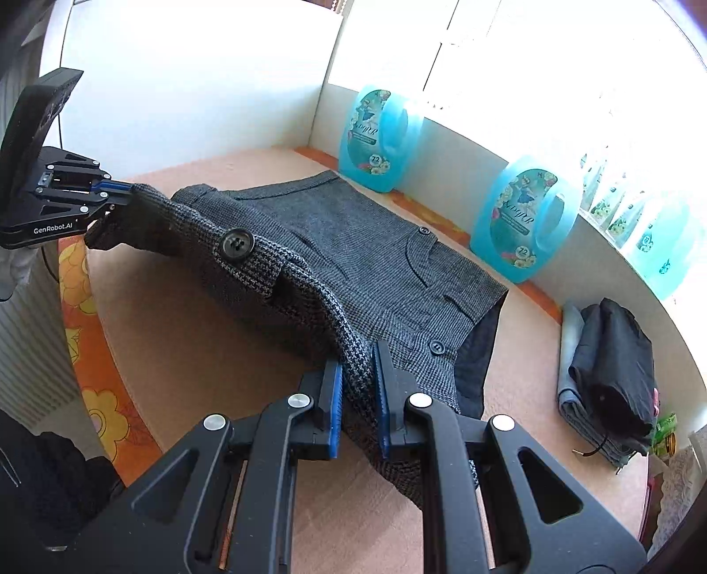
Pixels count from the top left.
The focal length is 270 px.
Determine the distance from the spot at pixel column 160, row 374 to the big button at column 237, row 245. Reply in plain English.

approx 157 millimetres

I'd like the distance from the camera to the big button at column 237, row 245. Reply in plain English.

Close to 109 millimetres.

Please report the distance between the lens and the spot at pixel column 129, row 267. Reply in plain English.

Looks like 229 millimetres.

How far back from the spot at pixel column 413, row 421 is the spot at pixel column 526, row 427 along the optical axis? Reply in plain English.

Looks like 161 millimetres.

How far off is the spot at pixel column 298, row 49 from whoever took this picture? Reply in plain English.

I'd say 448 millimetres.

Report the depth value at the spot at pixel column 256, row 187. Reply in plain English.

That's 420 millimetres.

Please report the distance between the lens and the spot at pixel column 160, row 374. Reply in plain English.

Looks like 173 millimetres.

